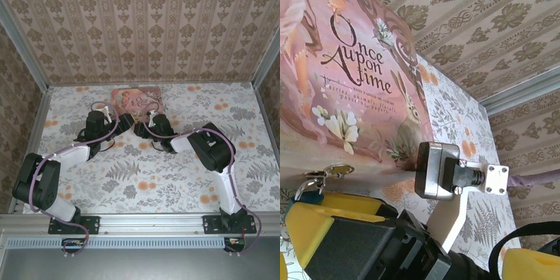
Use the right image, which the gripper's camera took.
gap fingertips the padlock at (310, 195) ... 12cm
